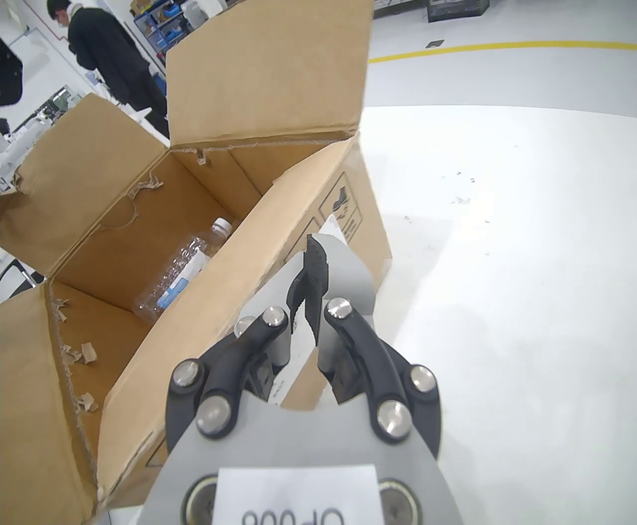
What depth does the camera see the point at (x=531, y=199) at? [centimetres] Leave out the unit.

23.7

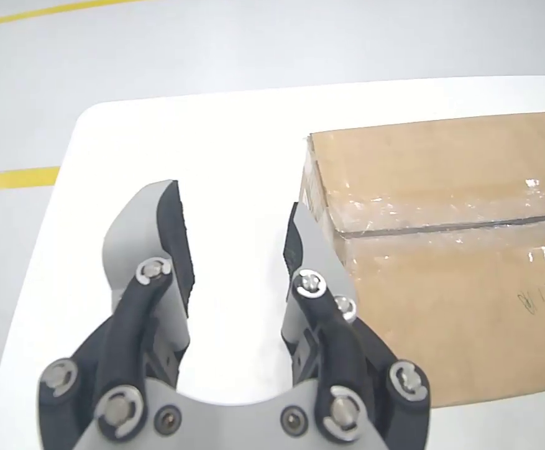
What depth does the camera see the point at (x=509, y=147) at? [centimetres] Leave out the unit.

29.6

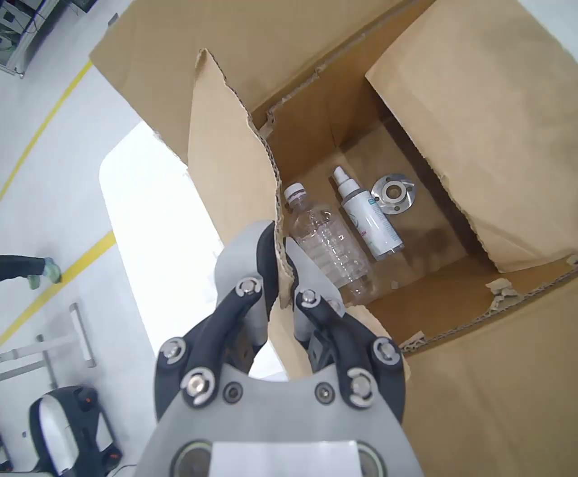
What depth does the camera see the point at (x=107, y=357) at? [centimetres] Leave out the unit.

139.1

